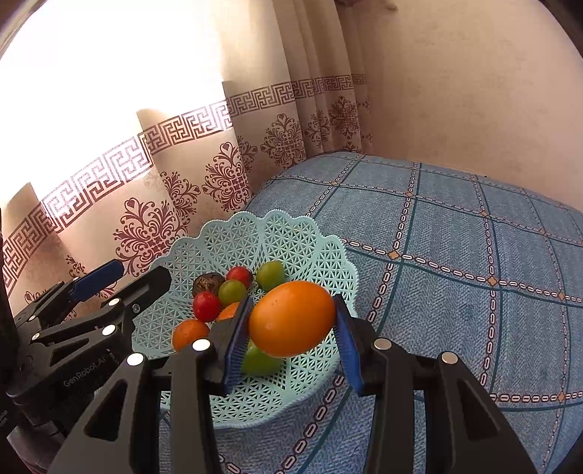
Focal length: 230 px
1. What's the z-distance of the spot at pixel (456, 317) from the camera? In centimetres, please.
17 cm.
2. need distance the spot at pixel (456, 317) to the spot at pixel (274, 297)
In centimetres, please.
18 cm.
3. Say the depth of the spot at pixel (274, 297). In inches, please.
4 in.
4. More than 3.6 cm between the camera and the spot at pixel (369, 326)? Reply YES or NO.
YES.
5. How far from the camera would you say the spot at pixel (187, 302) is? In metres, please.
0.23 m.
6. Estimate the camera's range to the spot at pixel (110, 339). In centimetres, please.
7 cm.
